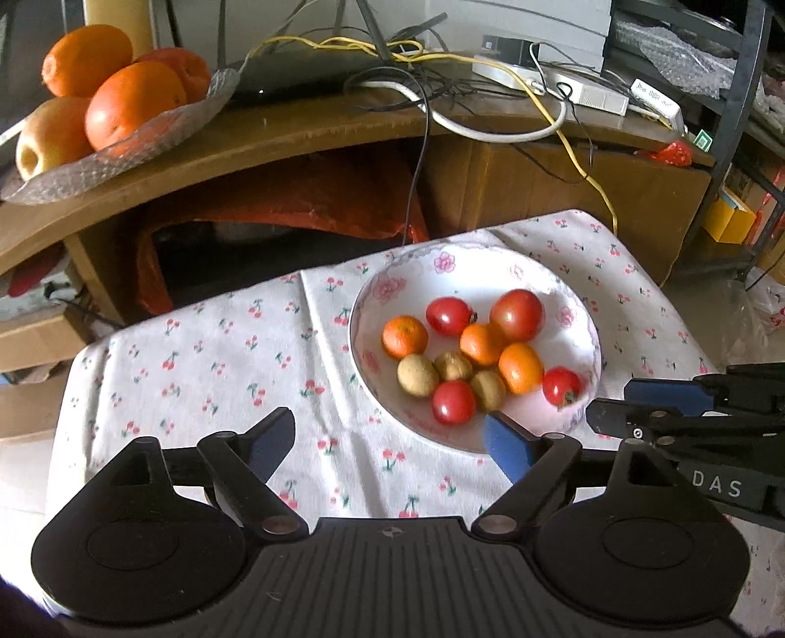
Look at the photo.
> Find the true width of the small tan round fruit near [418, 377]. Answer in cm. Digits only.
2.8
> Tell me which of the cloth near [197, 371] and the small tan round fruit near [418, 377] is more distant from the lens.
cloth
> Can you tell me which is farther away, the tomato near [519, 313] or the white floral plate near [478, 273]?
white floral plate
